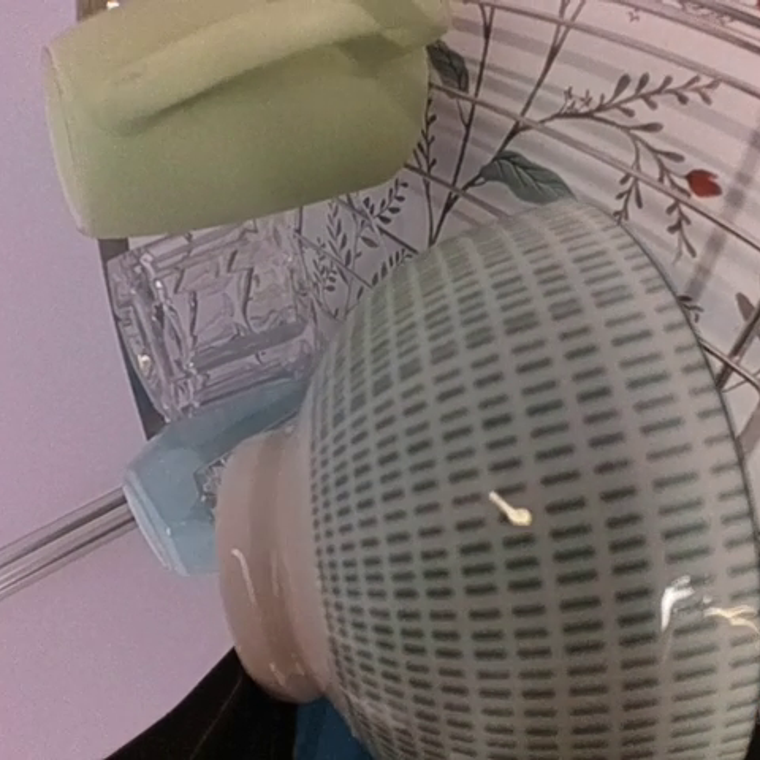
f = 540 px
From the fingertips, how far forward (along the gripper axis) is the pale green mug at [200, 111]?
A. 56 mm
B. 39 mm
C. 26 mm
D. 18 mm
A.
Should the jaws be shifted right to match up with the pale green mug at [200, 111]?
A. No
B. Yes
A.
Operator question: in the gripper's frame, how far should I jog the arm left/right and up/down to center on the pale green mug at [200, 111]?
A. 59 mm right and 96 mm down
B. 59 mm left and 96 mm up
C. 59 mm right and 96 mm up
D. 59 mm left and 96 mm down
B.
